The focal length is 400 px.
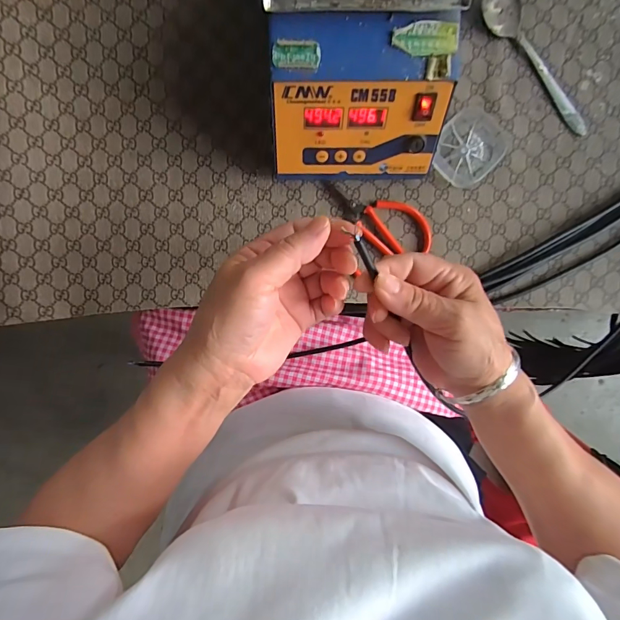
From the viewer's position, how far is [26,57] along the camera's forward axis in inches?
13.79

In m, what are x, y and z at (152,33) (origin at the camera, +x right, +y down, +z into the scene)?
(-0.141, -0.244, 0.359)

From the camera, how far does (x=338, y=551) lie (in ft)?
0.59

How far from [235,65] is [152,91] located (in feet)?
0.26

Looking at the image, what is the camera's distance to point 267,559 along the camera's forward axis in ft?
0.57

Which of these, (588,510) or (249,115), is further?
(249,115)

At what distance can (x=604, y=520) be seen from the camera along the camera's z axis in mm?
250

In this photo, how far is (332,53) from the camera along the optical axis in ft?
0.94

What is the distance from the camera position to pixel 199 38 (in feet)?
1.18

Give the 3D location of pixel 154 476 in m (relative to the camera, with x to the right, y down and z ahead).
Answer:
(-0.097, 0.104, 0.237)

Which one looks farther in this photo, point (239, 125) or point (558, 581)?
point (239, 125)

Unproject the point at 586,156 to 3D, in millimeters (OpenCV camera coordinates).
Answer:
(248, -138, 372)

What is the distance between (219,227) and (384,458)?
0.25 metres

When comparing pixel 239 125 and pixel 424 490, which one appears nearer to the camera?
pixel 424 490

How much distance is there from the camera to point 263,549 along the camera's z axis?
17.8cm

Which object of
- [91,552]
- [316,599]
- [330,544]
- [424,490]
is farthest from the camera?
[424,490]

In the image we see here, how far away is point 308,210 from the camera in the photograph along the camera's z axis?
1.238ft

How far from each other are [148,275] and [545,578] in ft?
1.19

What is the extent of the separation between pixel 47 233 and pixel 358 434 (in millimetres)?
332

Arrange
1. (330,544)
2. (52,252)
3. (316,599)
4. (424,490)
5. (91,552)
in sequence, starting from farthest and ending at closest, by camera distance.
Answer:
(52,252) > (424,490) > (91,552) > (330,544) > (316,599)

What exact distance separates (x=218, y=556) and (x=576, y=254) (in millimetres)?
388

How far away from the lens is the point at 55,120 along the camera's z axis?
0.36 m

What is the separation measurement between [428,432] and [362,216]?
0.699 ft
